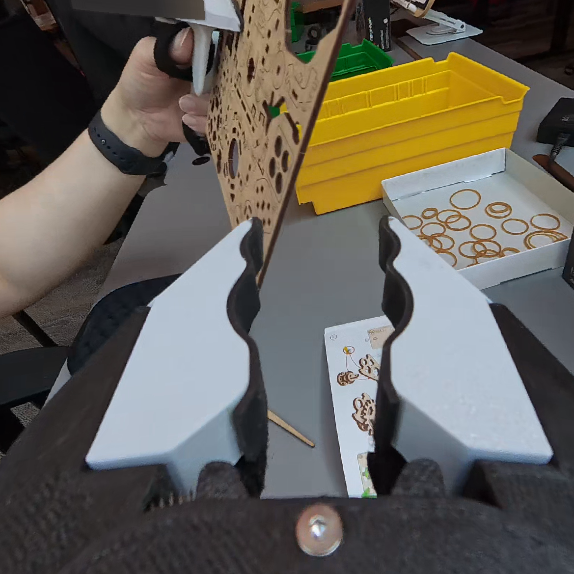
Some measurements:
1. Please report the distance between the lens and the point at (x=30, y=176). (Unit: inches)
108.1
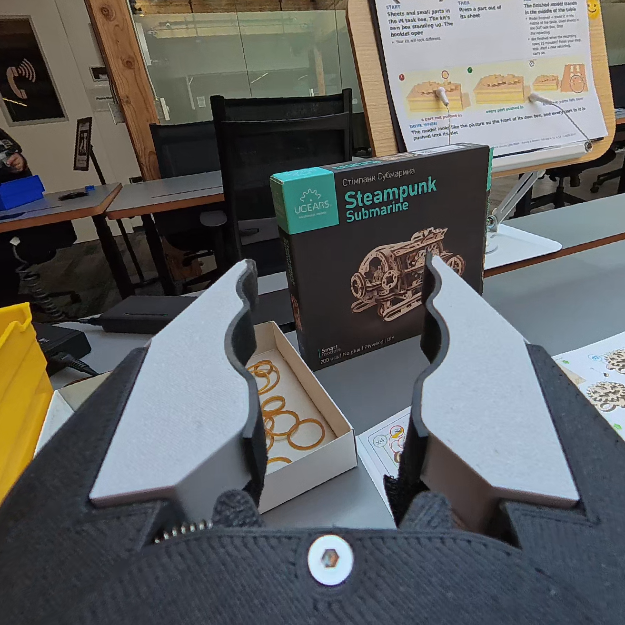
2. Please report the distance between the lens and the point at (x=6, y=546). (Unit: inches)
2.4
